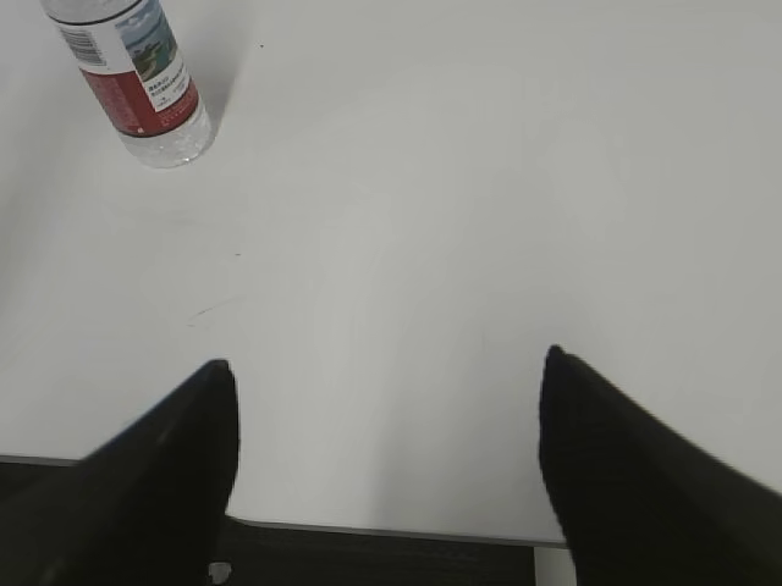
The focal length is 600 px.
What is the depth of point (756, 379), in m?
0.337
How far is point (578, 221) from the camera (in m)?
0.405
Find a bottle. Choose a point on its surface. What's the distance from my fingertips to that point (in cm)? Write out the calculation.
Where the fingertips would meet: at (387, 396), depth ≈ 12.1 cm
Bottle: at (120, 42), depth ≈ 36.0 cm
Ahead = object depth - fingertip depth = 36.0 - 12.1 = 23.9 cm
Right of the fingertips ≈ -16.1 cm
Down from the fingertips ≈ -16.2 cm
Straight-line distance = √(ahead² + right² + down²) = √(23.9² + (-16.1)² + (-16.2)²) = 33.1 cm
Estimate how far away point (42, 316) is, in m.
0.387
